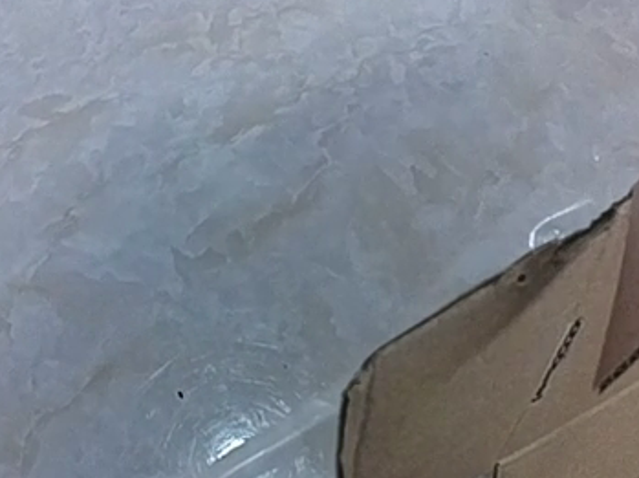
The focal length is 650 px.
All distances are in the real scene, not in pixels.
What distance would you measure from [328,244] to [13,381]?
14.8cm

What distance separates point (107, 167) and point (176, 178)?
0.117 feet

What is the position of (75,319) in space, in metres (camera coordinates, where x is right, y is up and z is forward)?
(-0.104, -0.033, 0.262)

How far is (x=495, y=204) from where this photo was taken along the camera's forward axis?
0.278 metres

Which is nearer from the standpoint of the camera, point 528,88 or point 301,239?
point 301,239

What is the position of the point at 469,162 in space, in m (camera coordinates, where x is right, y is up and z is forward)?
(0.067, 0.035, 0.287)

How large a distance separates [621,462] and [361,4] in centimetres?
25.3

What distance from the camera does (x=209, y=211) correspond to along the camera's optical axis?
0.280 metres

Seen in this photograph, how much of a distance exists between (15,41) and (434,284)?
0.265 metres

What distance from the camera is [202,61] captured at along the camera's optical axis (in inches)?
12.40

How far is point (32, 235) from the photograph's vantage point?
10.99 inches

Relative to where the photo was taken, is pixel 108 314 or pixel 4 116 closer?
pixel 108 314

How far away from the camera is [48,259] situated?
10.79 inches

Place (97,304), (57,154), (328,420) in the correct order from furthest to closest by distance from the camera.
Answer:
(57,154) → (97,304) → (328,420)

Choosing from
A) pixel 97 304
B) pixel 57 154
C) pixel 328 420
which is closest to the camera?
pixel 328 420

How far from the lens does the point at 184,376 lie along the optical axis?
251mm

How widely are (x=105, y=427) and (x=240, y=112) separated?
0.507ft

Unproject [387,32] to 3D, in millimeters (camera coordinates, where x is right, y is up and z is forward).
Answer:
(34, 106, 320)

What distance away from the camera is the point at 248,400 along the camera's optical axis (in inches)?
9.70

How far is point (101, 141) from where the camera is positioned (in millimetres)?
298

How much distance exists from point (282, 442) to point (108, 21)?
0.241m

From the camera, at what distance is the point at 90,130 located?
0.301m

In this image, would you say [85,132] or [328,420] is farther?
[85,132]
